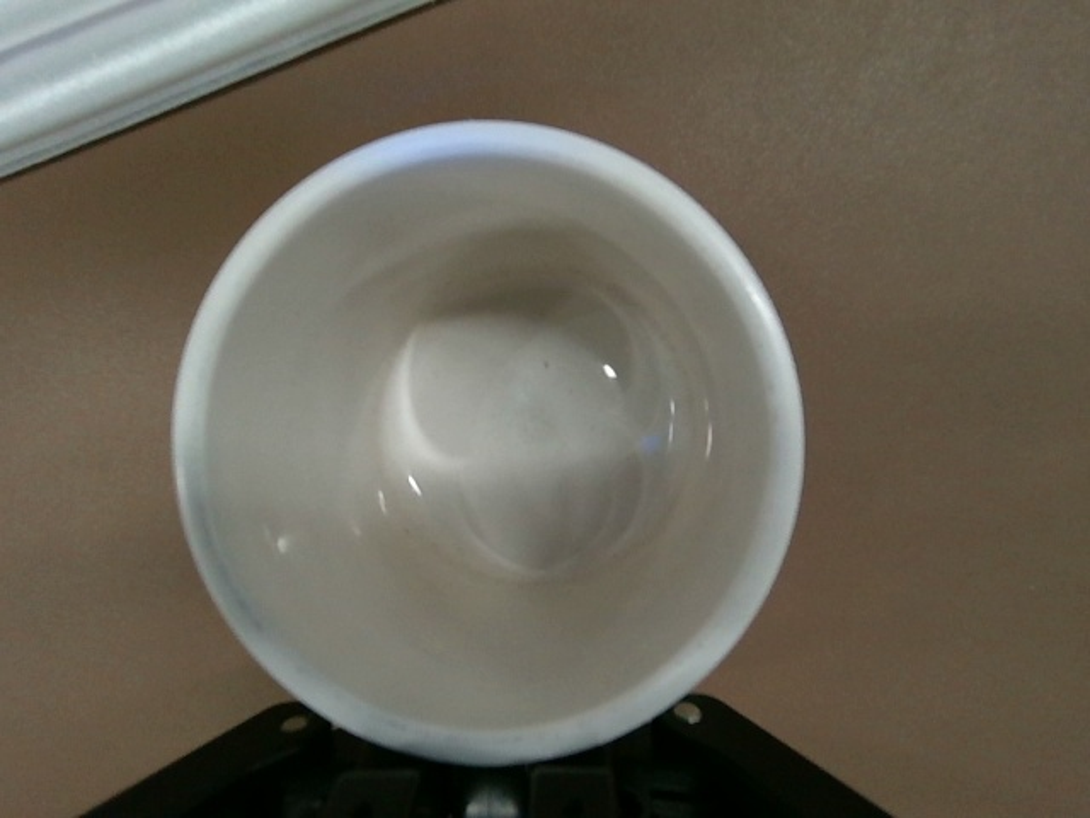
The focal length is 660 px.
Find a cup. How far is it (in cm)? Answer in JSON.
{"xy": [489, 408], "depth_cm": 17.5}
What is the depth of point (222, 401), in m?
0.102
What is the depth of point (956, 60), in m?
0.163
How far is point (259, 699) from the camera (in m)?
0.213
